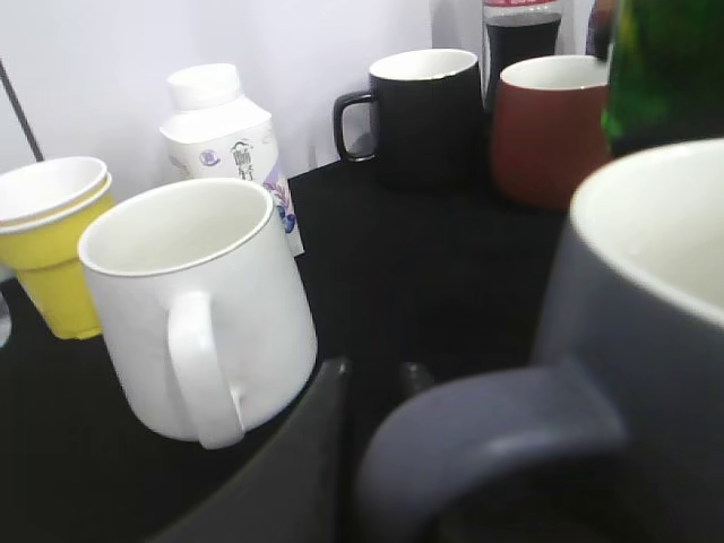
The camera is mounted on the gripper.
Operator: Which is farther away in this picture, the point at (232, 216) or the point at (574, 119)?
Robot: the point at (574, 119)
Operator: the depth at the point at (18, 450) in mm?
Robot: ~248 millimetres
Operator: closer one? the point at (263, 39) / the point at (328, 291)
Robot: the point at (328, 291)
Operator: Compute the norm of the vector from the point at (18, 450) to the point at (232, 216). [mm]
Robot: ~139 millimetres
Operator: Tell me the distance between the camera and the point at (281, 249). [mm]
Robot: ~233 millimetres
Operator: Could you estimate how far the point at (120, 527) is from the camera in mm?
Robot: ~209 millimetres
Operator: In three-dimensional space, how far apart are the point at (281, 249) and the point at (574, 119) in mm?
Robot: ~207 millimetres
